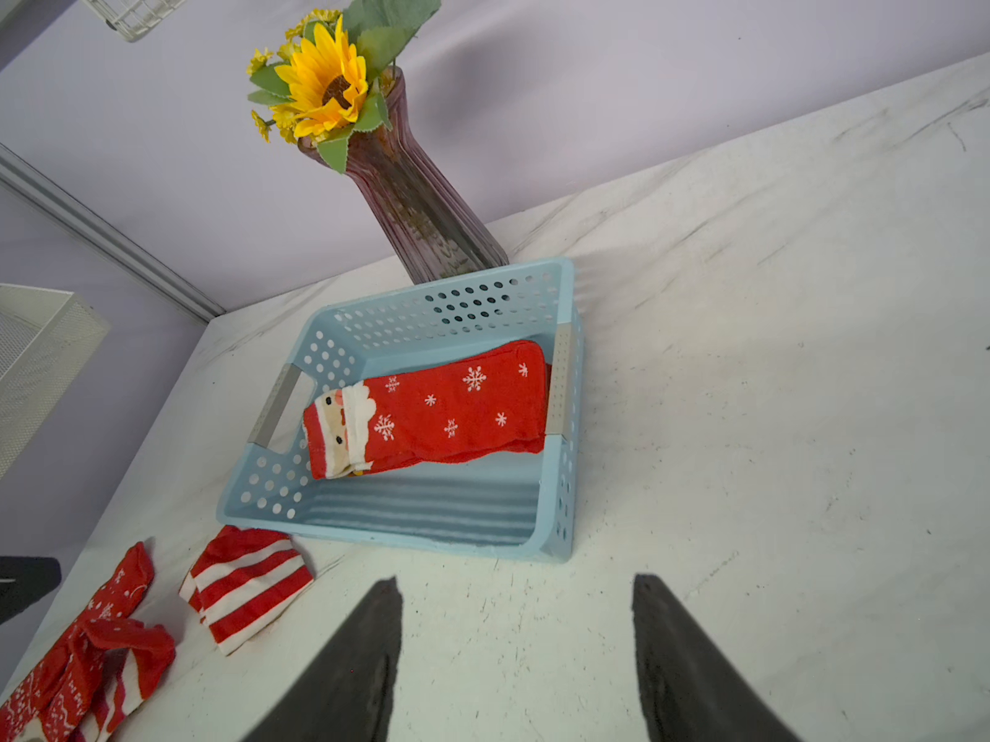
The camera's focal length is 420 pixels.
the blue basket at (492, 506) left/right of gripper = left
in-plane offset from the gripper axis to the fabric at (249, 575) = left by 23.0 cm and down by 22.8 cm
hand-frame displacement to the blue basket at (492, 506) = left by 1.8 cm, down by 15.8 cm and forward by 18.9 cm
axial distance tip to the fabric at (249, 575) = 18.1 cm
